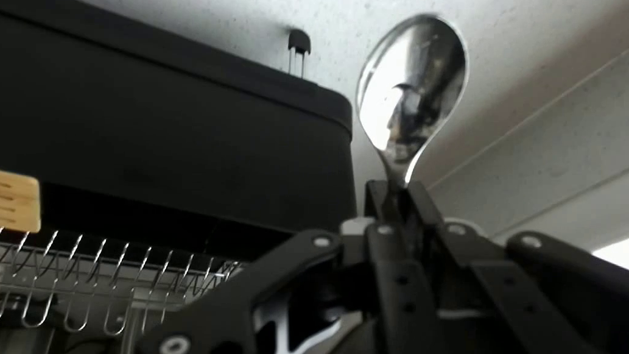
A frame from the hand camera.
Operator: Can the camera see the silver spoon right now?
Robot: yes
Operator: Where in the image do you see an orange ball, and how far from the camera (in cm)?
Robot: No orange ball in view, so I can't say.
